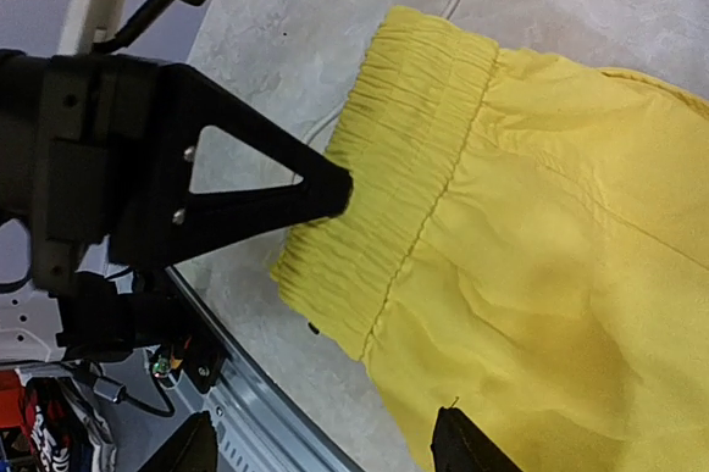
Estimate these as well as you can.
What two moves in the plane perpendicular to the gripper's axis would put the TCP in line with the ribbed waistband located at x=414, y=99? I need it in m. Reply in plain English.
Shift 0.034 metres right and 0.065 metres up.

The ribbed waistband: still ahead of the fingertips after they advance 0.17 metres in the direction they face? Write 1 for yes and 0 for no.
0

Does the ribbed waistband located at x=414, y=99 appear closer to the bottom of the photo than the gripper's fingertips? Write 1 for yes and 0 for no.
0.

